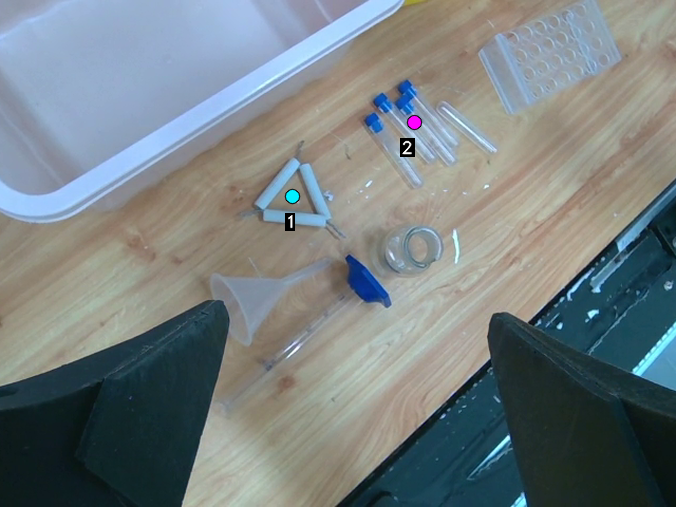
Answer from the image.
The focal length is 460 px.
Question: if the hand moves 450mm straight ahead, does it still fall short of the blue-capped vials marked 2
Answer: No.

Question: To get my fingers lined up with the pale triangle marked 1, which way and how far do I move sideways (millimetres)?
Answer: 62 to the left

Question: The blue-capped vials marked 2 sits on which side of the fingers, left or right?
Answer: right

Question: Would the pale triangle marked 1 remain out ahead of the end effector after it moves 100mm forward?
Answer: Yes.

